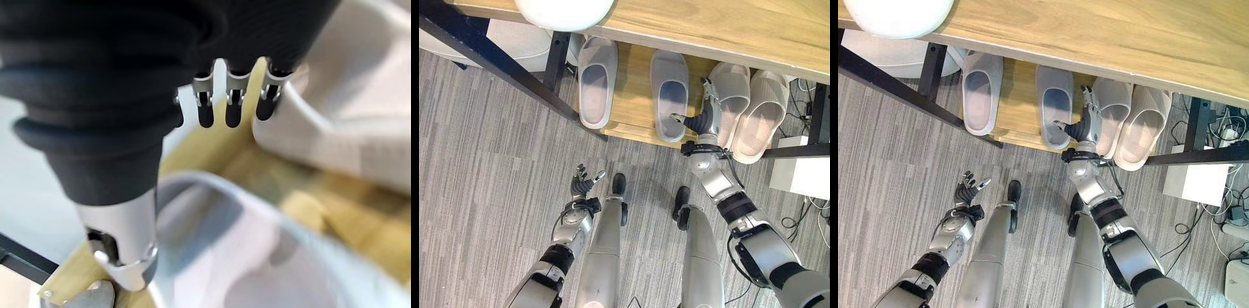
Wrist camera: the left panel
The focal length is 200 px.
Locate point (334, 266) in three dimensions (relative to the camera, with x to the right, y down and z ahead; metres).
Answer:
(0.060, 0.044, 0.086)

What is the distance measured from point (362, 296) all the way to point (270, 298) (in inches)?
1.80

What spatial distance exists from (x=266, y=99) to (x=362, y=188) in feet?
0.39

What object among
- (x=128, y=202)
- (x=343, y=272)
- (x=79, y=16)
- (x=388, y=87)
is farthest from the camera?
(x=388, y=87)

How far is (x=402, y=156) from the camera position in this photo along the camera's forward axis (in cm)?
11.0

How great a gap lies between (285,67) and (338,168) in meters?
0.10

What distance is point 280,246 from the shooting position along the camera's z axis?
0.395ft

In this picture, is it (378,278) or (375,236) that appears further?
(375,236)

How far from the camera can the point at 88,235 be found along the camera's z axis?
0.07 m

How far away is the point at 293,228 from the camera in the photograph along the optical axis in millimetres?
100

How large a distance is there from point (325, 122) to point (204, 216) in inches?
4.60

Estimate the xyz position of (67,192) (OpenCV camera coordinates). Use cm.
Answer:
(-3.9, 0.9, 6.1)

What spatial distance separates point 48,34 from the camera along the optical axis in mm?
40

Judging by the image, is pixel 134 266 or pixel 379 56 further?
pixel 379 56

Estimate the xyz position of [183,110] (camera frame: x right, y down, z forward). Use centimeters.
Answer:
(-1.5, -6.3, 23.2)

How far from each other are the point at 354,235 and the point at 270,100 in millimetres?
128

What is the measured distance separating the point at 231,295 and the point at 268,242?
0.135 feet

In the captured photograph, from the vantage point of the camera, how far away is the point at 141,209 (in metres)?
0.07

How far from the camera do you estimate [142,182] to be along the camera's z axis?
0.06m

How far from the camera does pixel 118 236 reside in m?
0.07

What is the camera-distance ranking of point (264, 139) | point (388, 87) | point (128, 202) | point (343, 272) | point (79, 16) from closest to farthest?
point (79, 16)
point (128, 202)
point (343, 272)
point (388, 87)
point (264, 139)

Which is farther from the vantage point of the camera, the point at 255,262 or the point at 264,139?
the point at 264,139

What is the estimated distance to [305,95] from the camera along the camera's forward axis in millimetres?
180
